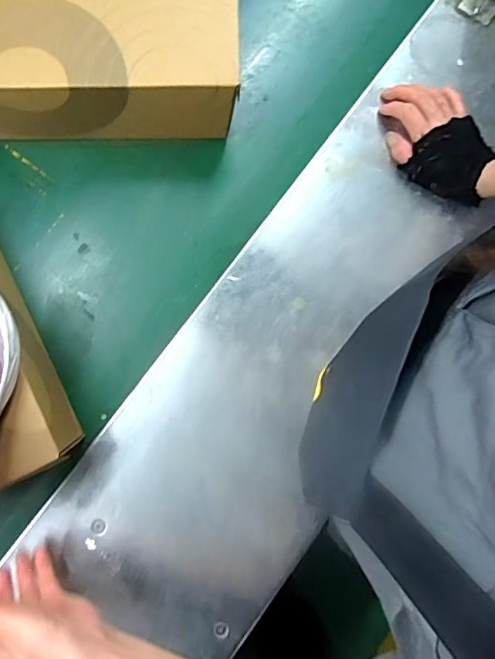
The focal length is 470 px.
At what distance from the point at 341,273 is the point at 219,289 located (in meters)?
0.135

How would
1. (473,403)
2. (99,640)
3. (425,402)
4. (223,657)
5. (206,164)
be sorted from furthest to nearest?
(206,164) > (223,657) > (99,640) > (425,402) > (473,403)

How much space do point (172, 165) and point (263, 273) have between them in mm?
168

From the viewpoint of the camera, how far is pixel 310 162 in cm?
53.6

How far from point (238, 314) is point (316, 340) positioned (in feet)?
0.293

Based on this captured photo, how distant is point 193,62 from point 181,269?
0.217m

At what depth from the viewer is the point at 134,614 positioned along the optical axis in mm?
472

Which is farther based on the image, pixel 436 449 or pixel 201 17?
pixel 201 17

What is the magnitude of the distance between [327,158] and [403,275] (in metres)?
0.154

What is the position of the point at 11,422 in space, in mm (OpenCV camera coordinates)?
(-209, 78, 392)

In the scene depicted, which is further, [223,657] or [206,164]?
[206,164]

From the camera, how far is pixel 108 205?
52.1 centimetres

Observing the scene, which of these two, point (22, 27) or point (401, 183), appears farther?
point (401, 183)

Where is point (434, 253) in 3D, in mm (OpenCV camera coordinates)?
(194, -88, 543)

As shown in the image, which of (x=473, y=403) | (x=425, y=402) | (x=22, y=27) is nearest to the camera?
(x=473, y=403)

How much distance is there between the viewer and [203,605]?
49.2 centimetres

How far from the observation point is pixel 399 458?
26.7cm

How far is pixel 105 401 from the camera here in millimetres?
517

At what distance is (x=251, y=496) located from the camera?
49.4 cm

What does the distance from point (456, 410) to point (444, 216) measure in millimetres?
368

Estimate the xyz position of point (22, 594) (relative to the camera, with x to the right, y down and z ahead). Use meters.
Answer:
(-0.208, 0.237, 0.422)

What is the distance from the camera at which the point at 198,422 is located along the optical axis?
0.500m

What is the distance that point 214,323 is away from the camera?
51.2 centimetres
